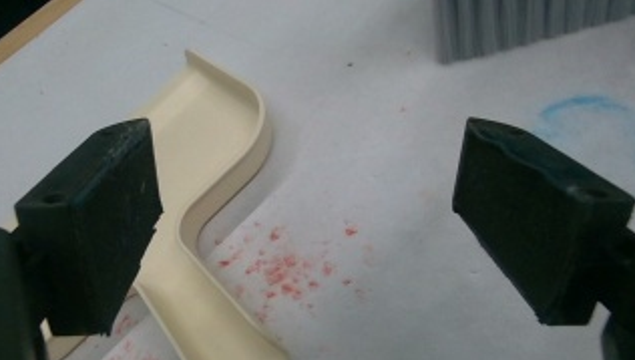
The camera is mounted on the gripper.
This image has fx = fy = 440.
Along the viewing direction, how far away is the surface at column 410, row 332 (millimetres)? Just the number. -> 153
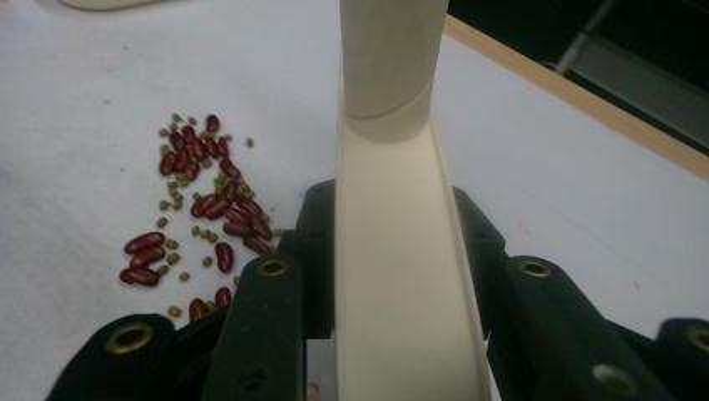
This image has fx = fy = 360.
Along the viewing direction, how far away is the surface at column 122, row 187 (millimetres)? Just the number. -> 189
